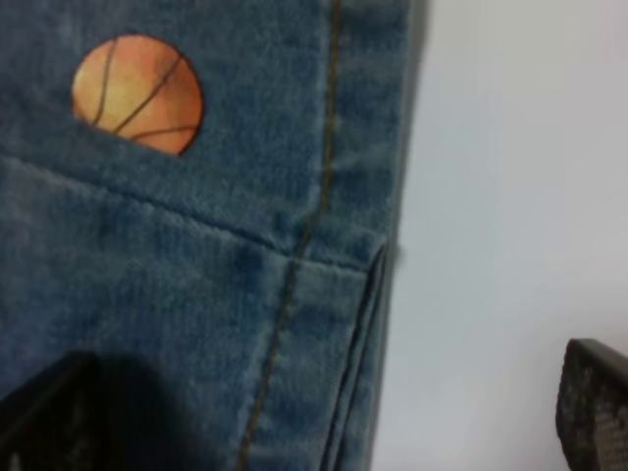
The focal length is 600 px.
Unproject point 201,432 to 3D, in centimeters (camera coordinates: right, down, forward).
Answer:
(-2.4, 4.1, 12.6)

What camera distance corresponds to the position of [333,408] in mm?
129

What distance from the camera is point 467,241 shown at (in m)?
0.135

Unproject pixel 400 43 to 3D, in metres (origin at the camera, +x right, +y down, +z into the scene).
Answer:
(0.018, -0.041, 0.127)

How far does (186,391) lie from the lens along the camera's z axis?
126 mm

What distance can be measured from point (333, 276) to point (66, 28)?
0.247ft

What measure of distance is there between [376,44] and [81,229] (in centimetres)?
7.2

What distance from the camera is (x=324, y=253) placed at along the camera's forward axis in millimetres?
126

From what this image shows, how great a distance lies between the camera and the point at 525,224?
0.444 ft

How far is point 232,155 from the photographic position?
0.127m

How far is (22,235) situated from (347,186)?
6.8 cm

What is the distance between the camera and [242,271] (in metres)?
0.125

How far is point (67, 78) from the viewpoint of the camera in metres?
0.126

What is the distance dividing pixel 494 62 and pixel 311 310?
0.067 metres

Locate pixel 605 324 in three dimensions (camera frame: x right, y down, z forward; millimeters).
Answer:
(66, 20, 138)

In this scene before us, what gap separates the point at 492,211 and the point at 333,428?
0.195ft

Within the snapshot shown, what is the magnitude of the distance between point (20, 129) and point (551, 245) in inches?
4.62

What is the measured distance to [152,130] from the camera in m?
0.127
